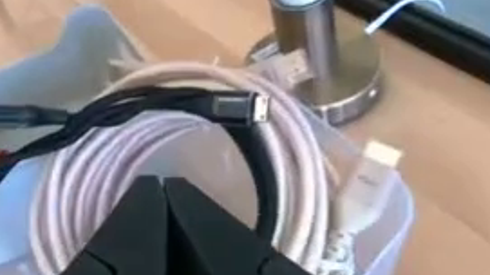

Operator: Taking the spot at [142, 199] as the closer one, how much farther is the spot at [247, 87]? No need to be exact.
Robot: I'd say 7 in.
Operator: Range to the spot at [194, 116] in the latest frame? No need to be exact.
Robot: About 12 in from the camera.
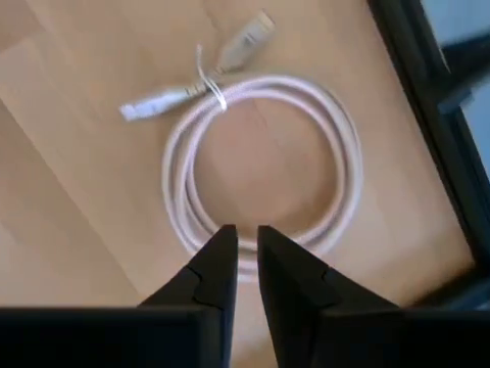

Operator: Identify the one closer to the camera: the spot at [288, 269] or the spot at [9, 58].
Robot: The spot at [288, 269] is in front.
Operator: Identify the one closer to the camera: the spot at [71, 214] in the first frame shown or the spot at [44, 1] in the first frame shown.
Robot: The spot at [71, 214] in the first frame shown sits closer.
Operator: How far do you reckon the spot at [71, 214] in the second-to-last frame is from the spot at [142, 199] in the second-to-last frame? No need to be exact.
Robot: Roughly 8 in.
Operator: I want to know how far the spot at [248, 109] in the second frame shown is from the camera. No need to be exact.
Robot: Estimated at 9 in.
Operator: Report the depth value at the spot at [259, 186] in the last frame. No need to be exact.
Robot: 10 in or so.
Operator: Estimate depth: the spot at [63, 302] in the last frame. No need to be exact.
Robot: Roughly 9 in from the viewpoint.
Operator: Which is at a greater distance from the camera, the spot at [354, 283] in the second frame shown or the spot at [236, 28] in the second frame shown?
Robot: The farther one is the spot at [236, 28] in the second frame shown.
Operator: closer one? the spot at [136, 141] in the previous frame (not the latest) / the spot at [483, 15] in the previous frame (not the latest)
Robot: It's the spot at [136, 141] in the previous frame (not the latest).
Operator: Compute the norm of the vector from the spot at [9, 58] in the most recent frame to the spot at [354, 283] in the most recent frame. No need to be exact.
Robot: 9 in
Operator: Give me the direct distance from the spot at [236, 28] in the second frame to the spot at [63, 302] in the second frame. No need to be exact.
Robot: Just about 9 in.
